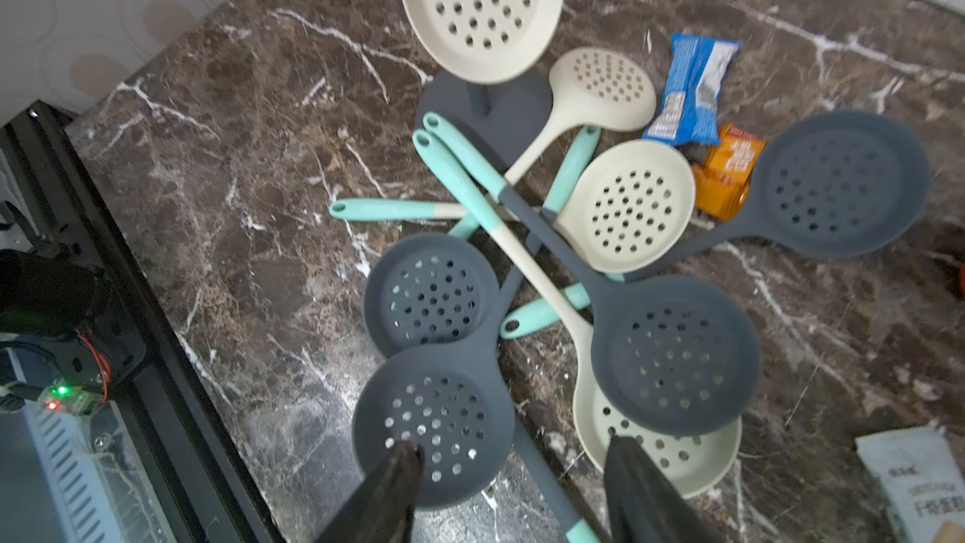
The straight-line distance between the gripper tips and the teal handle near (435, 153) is 0.255 meters.
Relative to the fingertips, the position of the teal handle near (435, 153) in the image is higher.
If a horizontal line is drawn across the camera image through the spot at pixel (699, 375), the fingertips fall below it.
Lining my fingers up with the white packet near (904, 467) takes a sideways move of 0.244 meters to the right.
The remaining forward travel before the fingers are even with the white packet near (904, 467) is 0.085 meters.
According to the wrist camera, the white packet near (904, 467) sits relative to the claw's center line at 0.126 meters down.
